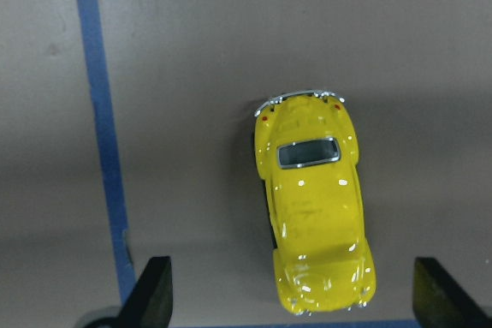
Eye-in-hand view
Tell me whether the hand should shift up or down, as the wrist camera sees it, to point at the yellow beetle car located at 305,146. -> up
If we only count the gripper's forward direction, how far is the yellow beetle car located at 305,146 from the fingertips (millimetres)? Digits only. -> 13
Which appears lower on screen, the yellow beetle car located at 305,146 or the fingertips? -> the fingertips
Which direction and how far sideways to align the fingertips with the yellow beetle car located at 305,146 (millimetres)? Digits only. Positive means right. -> 8
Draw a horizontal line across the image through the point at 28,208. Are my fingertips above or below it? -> below
